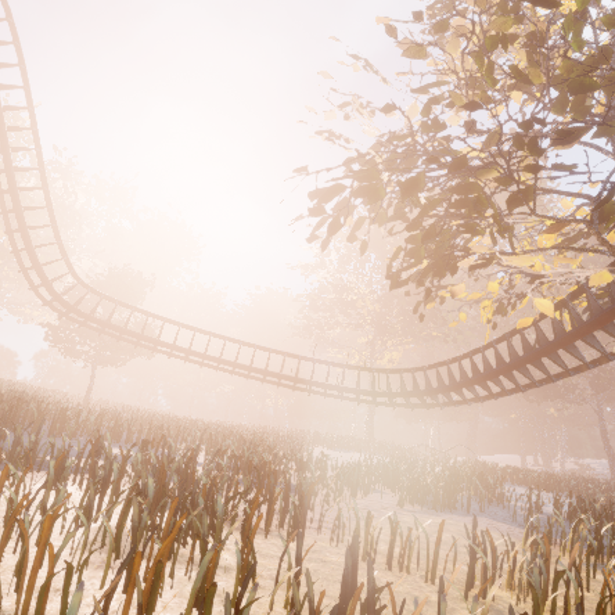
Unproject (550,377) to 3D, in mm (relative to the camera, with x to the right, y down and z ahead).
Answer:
(8515, 2504, 15465)

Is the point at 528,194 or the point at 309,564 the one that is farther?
the point at 528,194

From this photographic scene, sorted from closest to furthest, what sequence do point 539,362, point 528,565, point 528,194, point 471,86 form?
point 528,565, point 528,194, point 471,86, point 539,362

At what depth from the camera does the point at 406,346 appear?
174 ft

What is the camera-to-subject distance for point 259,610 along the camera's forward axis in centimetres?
546

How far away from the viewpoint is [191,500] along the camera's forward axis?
24.7ft

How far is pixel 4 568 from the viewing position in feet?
17.8

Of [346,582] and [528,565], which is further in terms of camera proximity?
[528,565]

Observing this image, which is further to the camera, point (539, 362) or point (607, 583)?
point (539, 362)

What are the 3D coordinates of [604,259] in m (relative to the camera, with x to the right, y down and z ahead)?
(34.47, -5.34, 52.07)

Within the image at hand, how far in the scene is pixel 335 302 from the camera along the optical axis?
42.6m

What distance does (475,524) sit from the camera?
8.00 m

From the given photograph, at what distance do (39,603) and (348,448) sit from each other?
1401 inches

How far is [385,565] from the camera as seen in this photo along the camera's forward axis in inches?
318

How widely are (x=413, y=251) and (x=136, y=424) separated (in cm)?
2043

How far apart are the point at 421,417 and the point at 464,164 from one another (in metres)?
46.8

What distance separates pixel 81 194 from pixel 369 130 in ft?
148

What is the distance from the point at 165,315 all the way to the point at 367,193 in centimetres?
6013

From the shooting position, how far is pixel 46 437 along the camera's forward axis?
1572 centimetres

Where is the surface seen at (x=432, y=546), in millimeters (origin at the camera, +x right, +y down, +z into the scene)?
(2897, 5553, 9955)

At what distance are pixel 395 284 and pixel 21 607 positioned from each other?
9966 millimetres

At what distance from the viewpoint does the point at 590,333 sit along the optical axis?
12.5 meters

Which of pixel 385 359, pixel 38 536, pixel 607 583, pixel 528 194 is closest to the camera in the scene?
pixel 38 536
